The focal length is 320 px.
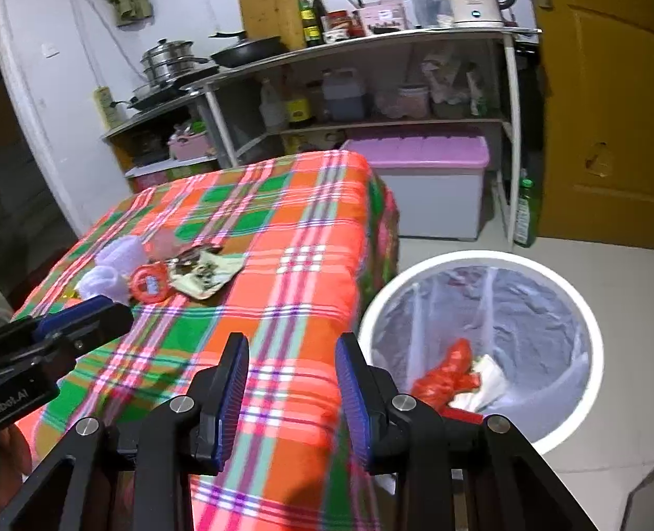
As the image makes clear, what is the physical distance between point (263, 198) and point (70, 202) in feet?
4.469

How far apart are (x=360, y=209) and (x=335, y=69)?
101.8 centimetres

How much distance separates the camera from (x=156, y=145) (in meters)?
1.331

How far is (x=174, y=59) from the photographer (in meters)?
1.070

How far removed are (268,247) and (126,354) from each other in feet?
0.646

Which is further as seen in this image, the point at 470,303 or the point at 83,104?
the point at 83,104

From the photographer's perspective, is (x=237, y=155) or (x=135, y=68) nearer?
(x=237, y=155)

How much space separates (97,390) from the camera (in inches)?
9.08

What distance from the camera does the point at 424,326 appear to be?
1.238ft

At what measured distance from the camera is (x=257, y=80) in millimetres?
1269

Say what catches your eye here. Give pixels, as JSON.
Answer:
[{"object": "white bin", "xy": [589, 330]}]

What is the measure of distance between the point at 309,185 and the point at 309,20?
3.444 ft

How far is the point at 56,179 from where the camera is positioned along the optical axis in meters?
1.103

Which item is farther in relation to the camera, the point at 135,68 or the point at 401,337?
the point at 135,68

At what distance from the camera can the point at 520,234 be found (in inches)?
38.89

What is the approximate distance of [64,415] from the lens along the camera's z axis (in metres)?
0.207

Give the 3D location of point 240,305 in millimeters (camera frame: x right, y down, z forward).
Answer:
(-82, 38, 297)

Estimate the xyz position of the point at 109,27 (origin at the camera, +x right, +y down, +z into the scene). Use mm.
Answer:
(-1131, -1311, 1071)
